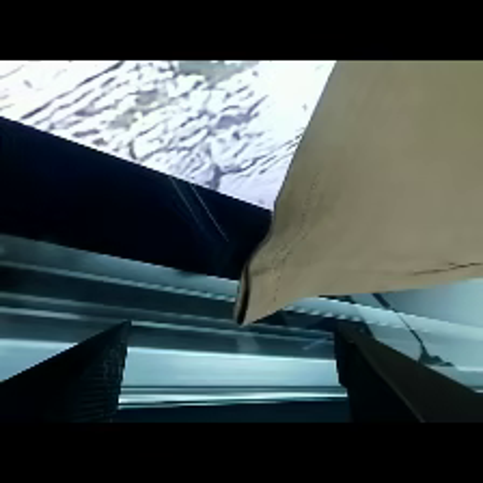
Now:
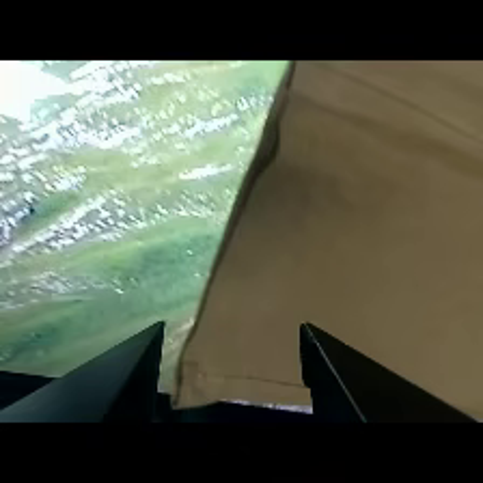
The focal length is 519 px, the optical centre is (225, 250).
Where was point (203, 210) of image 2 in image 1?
out of view
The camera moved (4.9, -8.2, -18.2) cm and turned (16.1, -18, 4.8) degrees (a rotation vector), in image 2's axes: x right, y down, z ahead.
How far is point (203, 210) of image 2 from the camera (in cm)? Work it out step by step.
In image 1: out of view, so can't triangulate
Depth by eye ≈ 29.6 cm
